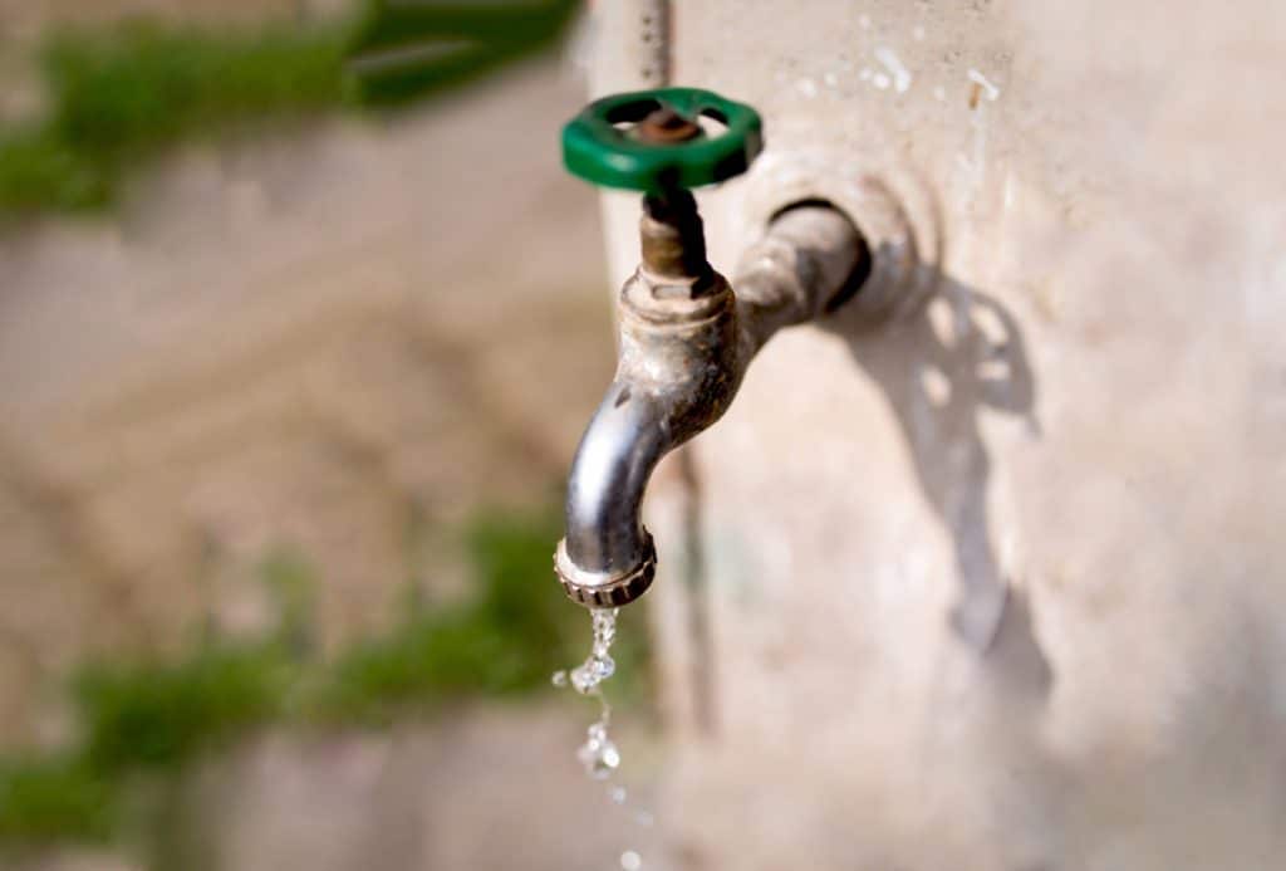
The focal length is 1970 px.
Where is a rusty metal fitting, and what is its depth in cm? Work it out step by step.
Position in the image: (604, 582)
Edge pixels: (558, 582), (654, 577)
Size in pixels = sqrt((654 - 558)^2 + (582 - 577)^2) = 96 px
Real size ≈ 2.7 cm
Distance from the camera = focal length * real size / size in pixels = 1970 * 2.7 / 96 = 55.4 cm
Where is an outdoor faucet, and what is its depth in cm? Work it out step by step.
Position in the image: (682, 316)
Edge pixels: (608, 605), (732, 103)
Size in pixels = sqrt((732 - 608)^2 + (605 - 103)^2) = 517 px
Real size ≈ 14.4 cm
Distance from the camera = focal length * real size / size in pixels = 1970 * 14.4 / 517 = 54.9 cm
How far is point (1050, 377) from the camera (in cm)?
62.0
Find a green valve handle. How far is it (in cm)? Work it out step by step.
Position in the image: (662, 140)
Edge pixels: (565, 145), (762, 137)
Size in pixels = sqrt((762 - 565)^2 + (145 - 137)^2) = 197 px
Real size ≈ 5.2 cm
Distance from the camera = focal length * real size / size in pixels = 1970 * 5.2 / 197 = 52.0 cm
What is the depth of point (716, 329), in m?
0.55
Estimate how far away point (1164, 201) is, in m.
0.57
